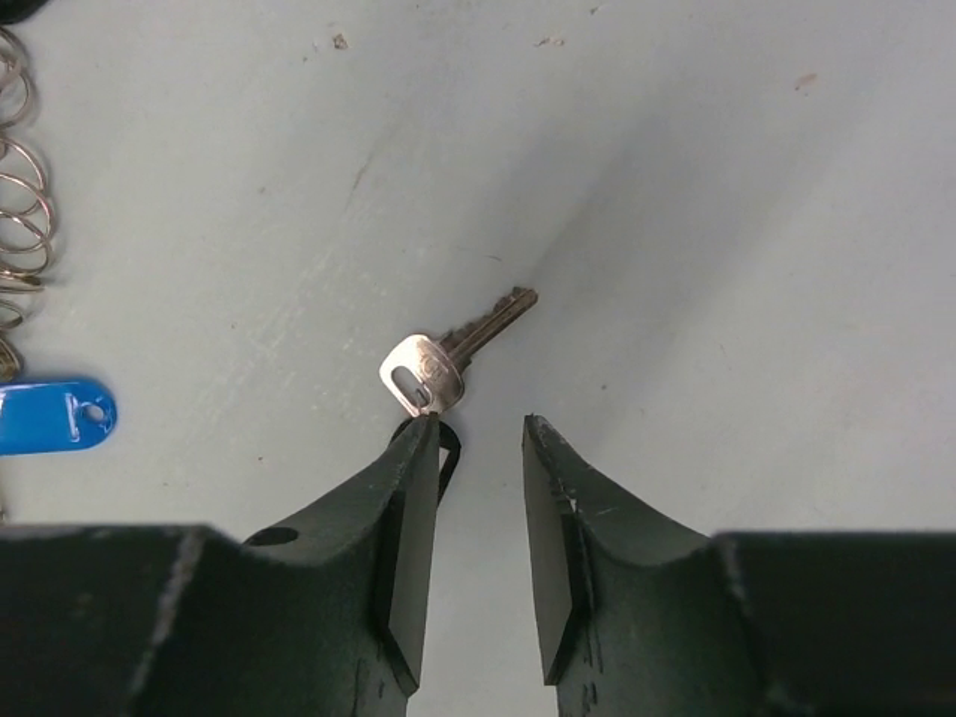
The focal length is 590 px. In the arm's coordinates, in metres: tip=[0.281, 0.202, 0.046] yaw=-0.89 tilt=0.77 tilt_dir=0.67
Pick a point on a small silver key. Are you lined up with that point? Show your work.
Small silver key: at (423, 369)
Spot straight below the gripper: (480, 399)
Gap right in the picture: about -0.018 m
Gap up in the picture: about 0.009 m
Picture right, in the arm's axes = (cos(yaw), sin(yaw)) = (cos(-0.89), sin(-0.89)) = (0.629, -0.777)
Picture up, in the arm's axes = (-sin(yaw), cos(yaw)) = (0.777, 0.629)
Move = gap right * picture right + gap up * picture up = -0.018 * (0.629, -0.777) + 0.009 * (0.777, 0.629) = (-0.004, 0.020) m
Target = tip + move = (0.281, 0.202) + (-0.004, 0.020) = (0.277, 0.222) m
Distance to move = sqrt((-0.004)^2 + 0.020^2) = 0.02040 m
Lined up (within 0.02 m)? 0.02040 >= 0.02, so no
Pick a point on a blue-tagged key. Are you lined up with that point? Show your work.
Blue-tagged key: at (48, 417)
Spot straight below the gripper: (480, 399)
Gap right in the picture: about -0.133 m
Gap up in the picture: about -0.003 m
Picture right, in the arm's axes = (cos(yaw), sin(yaw)) = (cos(-0.89), sin(-0.89)) = (0.629, -0.777)
Picture up, in the arm's axes = (-sin(yaw), cos(yaw)) = (0.777, 0.629)
Move = gap right * picture right + gap up * picture up = -0.133 * (0.629, -0.777) + (-0.003) * (0.777, 0.629) = (-0.086, 0.101) m
Target = tip + move = (0.281, 0.202) + (-0.086, 0.101) = (0.195, 0.303) m
Distance to move = sqrt((-0.086)^2 + 0.101^2) = 0.133 m
Lined up (within 0.02 m)? 0.133 >= 0.02, so no
